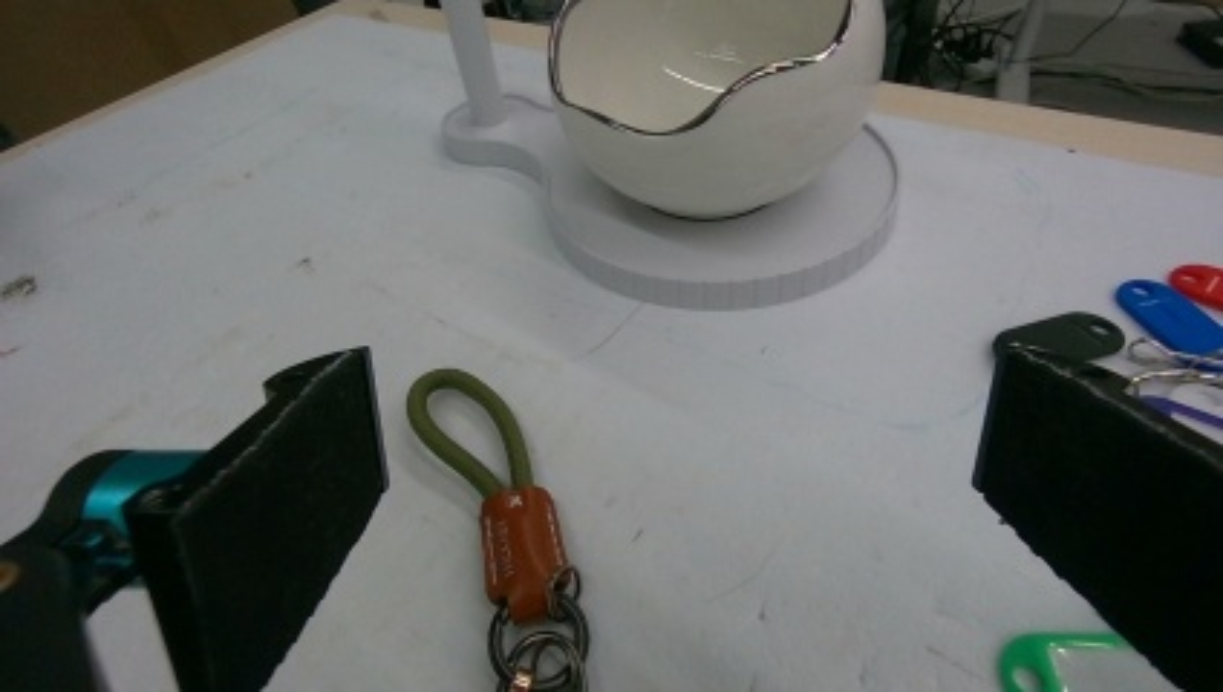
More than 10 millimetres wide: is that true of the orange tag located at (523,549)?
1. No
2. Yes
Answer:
2
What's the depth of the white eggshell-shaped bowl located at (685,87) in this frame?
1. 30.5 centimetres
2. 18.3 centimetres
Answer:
1
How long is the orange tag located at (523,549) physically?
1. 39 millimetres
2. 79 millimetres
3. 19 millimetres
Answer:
1
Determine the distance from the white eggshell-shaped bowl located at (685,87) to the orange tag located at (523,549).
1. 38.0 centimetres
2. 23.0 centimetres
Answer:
2
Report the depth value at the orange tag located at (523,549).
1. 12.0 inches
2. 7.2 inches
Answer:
2
